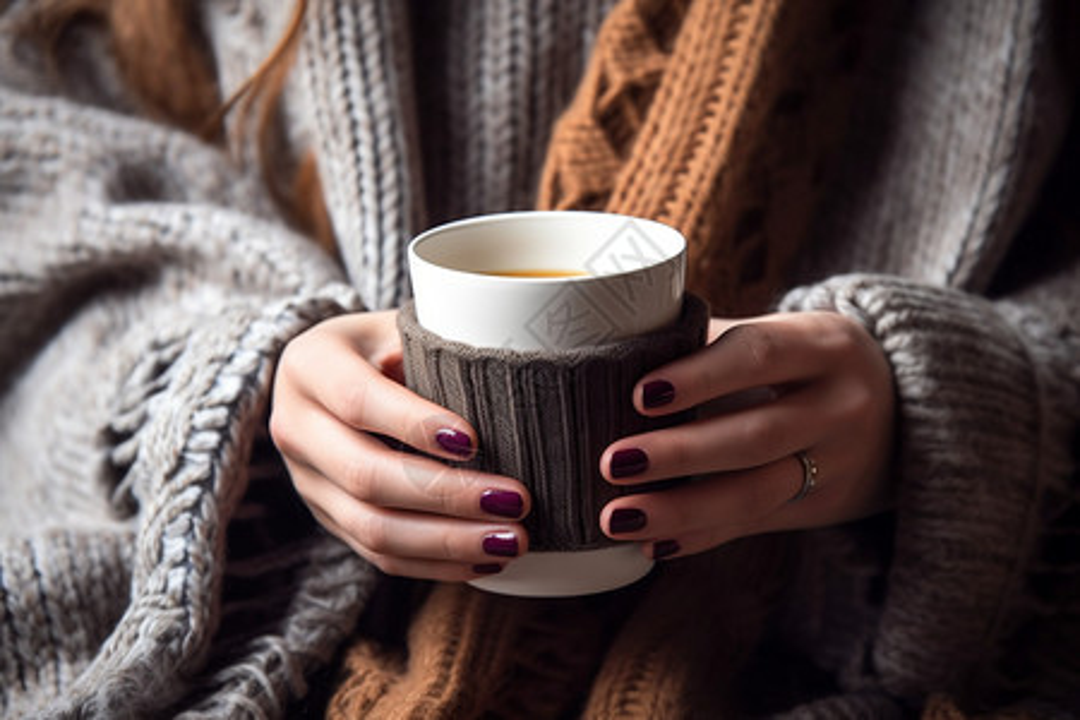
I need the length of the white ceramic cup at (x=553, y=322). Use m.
0.120 m.
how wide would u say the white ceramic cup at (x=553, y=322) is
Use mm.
79 mm.
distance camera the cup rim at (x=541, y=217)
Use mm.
514 mm.
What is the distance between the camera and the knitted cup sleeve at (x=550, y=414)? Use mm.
464 mm.
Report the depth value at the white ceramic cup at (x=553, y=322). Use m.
0.455 m.
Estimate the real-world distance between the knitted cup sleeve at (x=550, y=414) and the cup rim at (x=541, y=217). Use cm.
8.2 cm.
